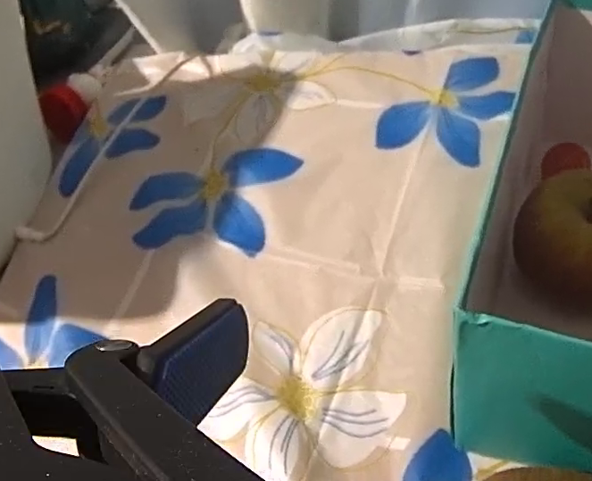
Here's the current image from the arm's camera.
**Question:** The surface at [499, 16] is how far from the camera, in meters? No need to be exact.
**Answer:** Depth: 0.47 m.

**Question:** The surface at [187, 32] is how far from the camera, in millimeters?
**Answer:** 502 mm.

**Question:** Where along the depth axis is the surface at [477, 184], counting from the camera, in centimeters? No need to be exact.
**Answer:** Somewhere near 36 cm.

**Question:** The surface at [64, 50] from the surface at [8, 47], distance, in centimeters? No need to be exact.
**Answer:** My estimate is 13 cm.

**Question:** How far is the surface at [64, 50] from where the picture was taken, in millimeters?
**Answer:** 501 mm.

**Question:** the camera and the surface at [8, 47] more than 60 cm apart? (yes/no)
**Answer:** no

